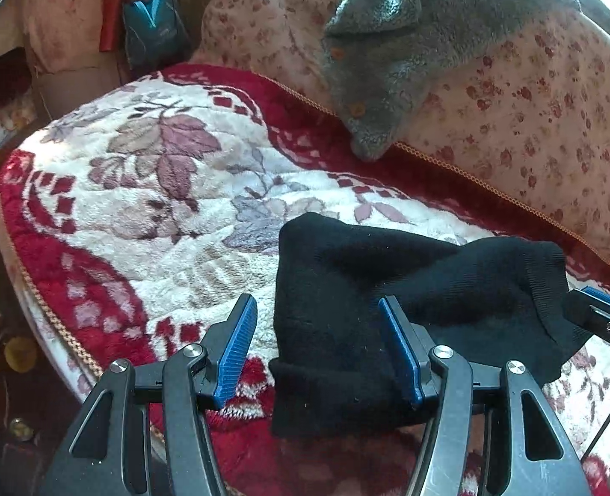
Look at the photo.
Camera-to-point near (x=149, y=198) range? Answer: The depth is 249 mm.
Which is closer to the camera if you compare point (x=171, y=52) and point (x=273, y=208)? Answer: Point (x=273, y=208) is closest.
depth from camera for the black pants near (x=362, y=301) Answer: 160 mm or so.
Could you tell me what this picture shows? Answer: A folded black garment lies on a red and white floral blanket over a sofa or similar seat, with black and blue gripper jaws reaching over it and a grey fuzzy item behind.
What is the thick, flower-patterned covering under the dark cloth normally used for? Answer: Keeping warm or covering furniture
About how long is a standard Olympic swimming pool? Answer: An Olympic swimming pool is 50 metres long.
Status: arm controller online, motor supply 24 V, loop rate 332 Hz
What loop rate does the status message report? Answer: The loop rate is 332 Hz.
